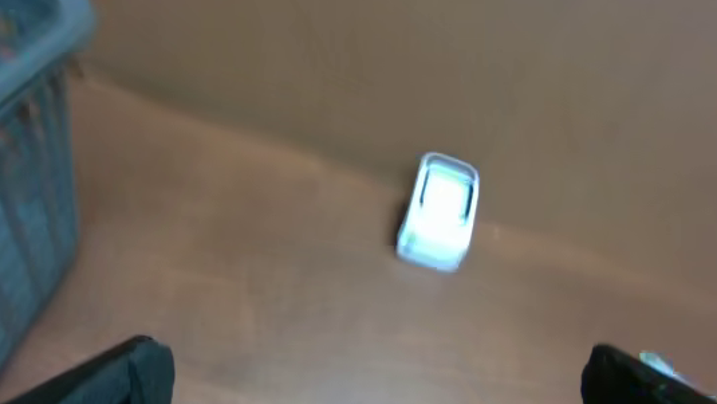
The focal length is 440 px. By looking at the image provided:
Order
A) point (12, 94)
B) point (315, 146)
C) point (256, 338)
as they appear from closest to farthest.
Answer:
point (12, 94) < point (256, 338) < point (315, 146)

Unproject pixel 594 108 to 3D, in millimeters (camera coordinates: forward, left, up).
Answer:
(566, -314, 125)

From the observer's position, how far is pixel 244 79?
0.66 meters

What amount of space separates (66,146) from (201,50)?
331mm

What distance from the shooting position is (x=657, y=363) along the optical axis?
0.59 m

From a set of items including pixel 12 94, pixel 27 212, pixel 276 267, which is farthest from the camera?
pixel 276 267

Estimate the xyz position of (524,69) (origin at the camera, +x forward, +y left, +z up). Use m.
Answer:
(0.552, -0.214, 0.170)

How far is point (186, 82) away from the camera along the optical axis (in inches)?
26.78

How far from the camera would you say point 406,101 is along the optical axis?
2.033 feet

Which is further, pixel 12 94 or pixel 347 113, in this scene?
pixel 347 113

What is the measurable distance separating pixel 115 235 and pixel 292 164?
256mm

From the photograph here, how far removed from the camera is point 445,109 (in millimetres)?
615

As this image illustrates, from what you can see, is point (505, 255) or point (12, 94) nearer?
point (12, 94)

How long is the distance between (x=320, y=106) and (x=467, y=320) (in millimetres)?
368

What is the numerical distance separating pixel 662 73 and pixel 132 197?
67.1cm

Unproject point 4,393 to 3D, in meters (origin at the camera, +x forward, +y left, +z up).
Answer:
(0.378, 0.303, -0.164)

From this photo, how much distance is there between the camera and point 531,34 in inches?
20.55

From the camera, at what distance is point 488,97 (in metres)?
0.59

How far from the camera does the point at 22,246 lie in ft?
1.09

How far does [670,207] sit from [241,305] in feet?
2.09

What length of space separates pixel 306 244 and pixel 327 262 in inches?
1.44

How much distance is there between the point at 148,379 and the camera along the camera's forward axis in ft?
0.30

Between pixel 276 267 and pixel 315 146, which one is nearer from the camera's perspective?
pixel 276 267
